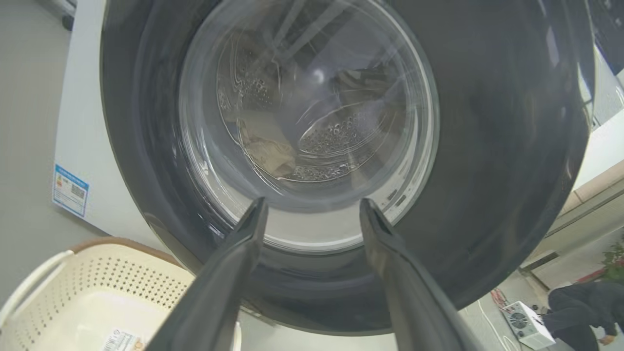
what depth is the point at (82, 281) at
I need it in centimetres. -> 37.8 cm
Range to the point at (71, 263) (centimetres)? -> 32.9 cm
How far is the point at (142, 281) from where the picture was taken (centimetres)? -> 42.2 cm
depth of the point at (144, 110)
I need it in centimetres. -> 28.0 cm
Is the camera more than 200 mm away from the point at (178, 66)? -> yes
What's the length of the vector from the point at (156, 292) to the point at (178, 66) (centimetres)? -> 41.0 cm
